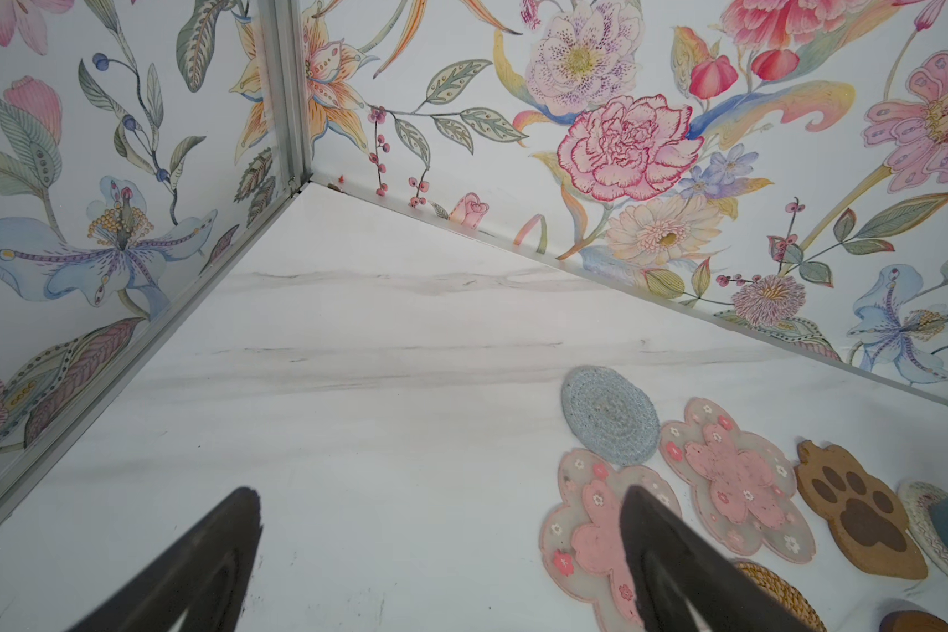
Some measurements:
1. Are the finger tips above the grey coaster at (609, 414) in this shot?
No.
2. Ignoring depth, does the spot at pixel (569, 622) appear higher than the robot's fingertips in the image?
No.
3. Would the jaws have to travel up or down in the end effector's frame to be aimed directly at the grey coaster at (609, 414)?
Down.
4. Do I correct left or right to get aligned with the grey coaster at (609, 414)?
Right.
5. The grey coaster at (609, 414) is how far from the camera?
40.5 centimetres.
